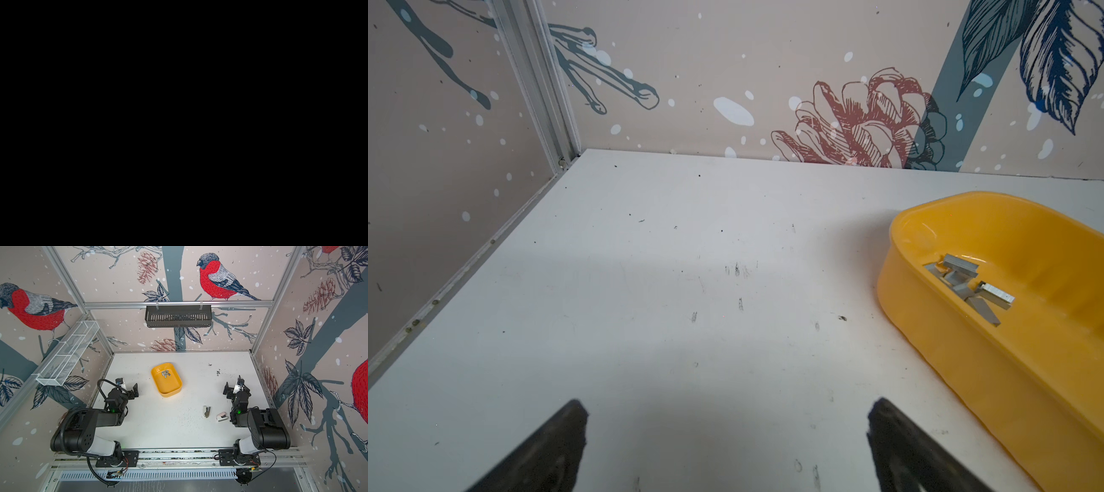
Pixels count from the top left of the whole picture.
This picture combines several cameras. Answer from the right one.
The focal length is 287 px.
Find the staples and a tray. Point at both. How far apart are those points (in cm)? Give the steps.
Staples: pixel (969, 283), depth: about 26.0 cm
Tray: pixel (894, 283), depth: about 21.1 cm
Offset in the image plane: about 9.7 cm
Depth offset = 26.0 - 21.1 = 4.9 cm
Distance = sqrt(offset in the image plane^2 + depth offset^2) = sqrt(9.7^2 + 4.9^2) = 10.9 cm
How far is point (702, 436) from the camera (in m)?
0.173
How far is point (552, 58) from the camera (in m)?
0.395
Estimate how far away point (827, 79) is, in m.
0.401
